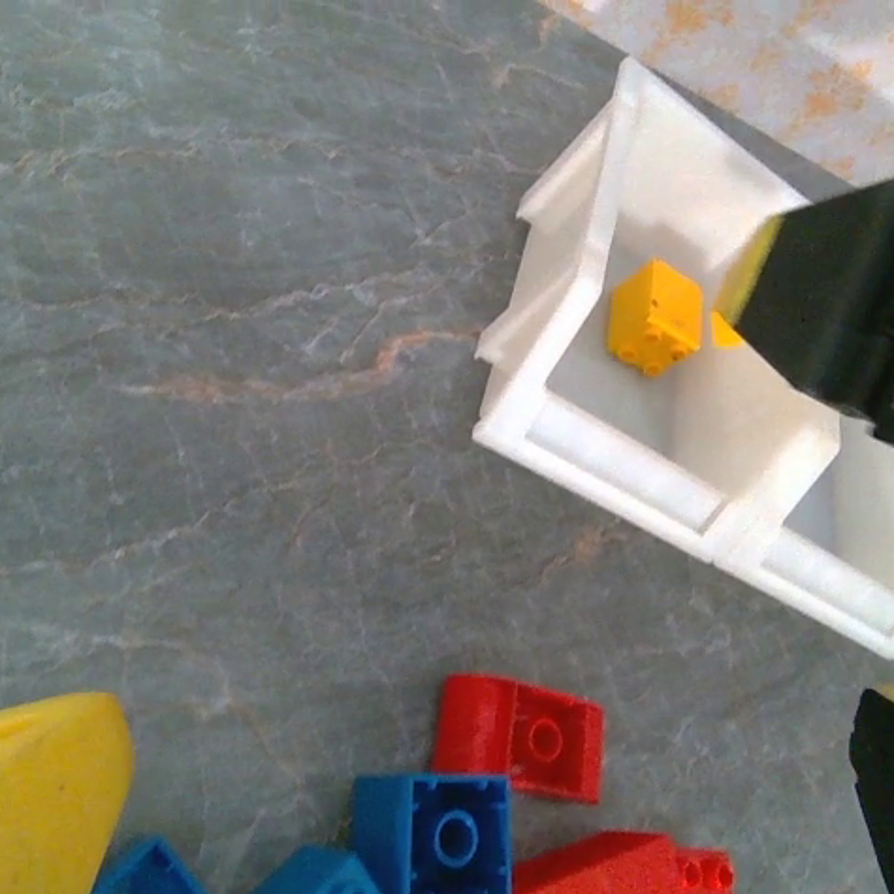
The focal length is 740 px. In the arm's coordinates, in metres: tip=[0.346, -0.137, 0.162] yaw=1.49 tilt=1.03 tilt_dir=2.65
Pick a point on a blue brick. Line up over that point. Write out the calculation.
Blue brick: pixel (149, 876)
Spot straight below the gripper: (198, 772)
Error right in the image ~ -0.012 m
Error up in the image ~ -0.024 m
Image right, in the arm's axes = (cos(yaw), sin(yaw)) = (cos(1.49), sin(1.49)) = (0.081, 0.997)
Image up, in the arm's axes = (-sin(yaw), cos(yaw)) = (-0.997, 0.081)
Move = error right * image right + error up * image up = -0.012 * (0.081, 0.997) + (-0.024) * (-0.997, 0.081) = (0.023, -0.014) m
New position = tip + move = (0.346, -0.137) + (0.023, -0.014) = (0.369, -0.151) m
Length of the move = sqrt(0.023**2 + (-0.014)**2) = 0.027 m
Lined up before moving (within 0.02 m)? 0.027 >= 0.02, so no
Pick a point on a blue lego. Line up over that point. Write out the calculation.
Blue lego: pixel (430, 832)
Spot straight below the gripper: (198, 772)
Error right in the image ~ 0.053 m
Error up in the image ~ -0.015 m
Image right, in the arm's axes = (cos(yaw), sin(yaw)) = (cos(1.49), sin(1.49)) = (0.081, 0.997)
Image up, in the arm's axes = (-sin(yaw), cos(yaw)) = (-0.997, 0.081)
Move = error right * image right + error up * image up = 0.053 * (0.081, 0.997) + (-0.015) * (-0.997, 0.081) = (0.019, 0.052) m
New position = tip + move = (0.346, -0.137) + (0.019, 0.052) = (0.365, -0.085) m
Length of the move = sqrt(0.019**2 + 0.052**2) = 0.055 m
Lined up before moving (within 0.02 m)? 0.055 >= 0.02, so no
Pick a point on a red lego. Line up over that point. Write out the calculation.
Red lego: pixel (537, 734)
Spot straight below the gripper: (198, 772)
Error right in the image ~ 0.105 m
Error up in the image ~ 0.014 m
Image right, in the arm's axes = (cos(yaw), sin(yaw)) = (cos(1.49), sin(1.49)) = (0.081, 0.997)
Image up, in the arm's axes = (-sin(yaw), cos(yaw)) = (-0.997, 0.081)
Move = error right * image right + error up * image up = 0.105 * (0.081, 0.997) + 0.014 * (-0.997, 0.081) = (-0.005, 0.106) m
New position = tip + move = (0.346, -0.137) + (-0.005, 0.106) = (0.341, -0.031) m
Length of the move = sqrt((-0.005)**2 + 0.106**2) = 0.106 m
Lined up before moving (within 0.02 m)? 0.106 >= 0.02, so no
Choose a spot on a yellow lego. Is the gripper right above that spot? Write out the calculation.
Yellow lego: pixel (655, 328)
Spot straight below the gripper: (198, 772)
Error right in the image ~ 0.164 m
Error up in the image ~ 0.189 m
Image right, in the arm's axes = (cos(yaw), sin(yaw)) = (cos(1.49), sin(1.49)) = (0.081, 0.997)
Image up, in the arm's axes = (-sin(yaw), cos(yaw)) = (-0.997, 0.081)
Move = error right * image right + error up * image up = 0.164 * (0.081, 0.997) + 0.189 * (-0.997, 0.081) = (-0.175, 0.179) m
New position = tip + move = (0.346, -0.137) + (-0.175, 0.179) = (0.171, 0.042) m
Length of the move = sqrt((-0.175)**2 + 0.179**2) = 0.250 m
Lined up (within 0.02 m)? 0.250 >= 0.02, so no
